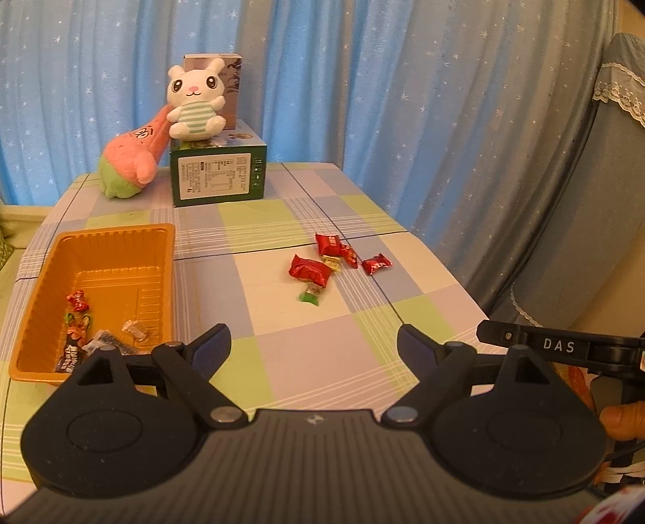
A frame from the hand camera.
Q: Give the range difference of the surface at x=545, y=280 relative to the surface at x=122, y=277. Use centimetres.
A: 58.5
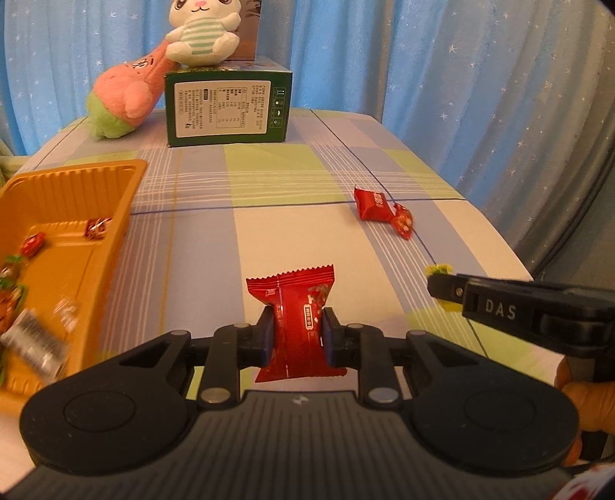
Q: Give the range difference of the surface at x=285, y=360 relative to the surface at x=327, y=489. Use centimetres.
A: 10.1
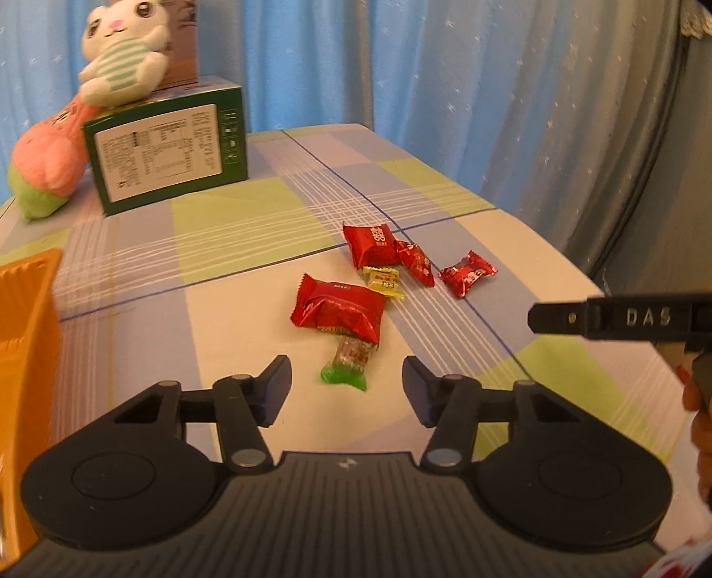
Q: Give the range difference of the surface at x=512, y=116 relative to the surface at x=132, y=195. Use centimetres.
A: 42.4
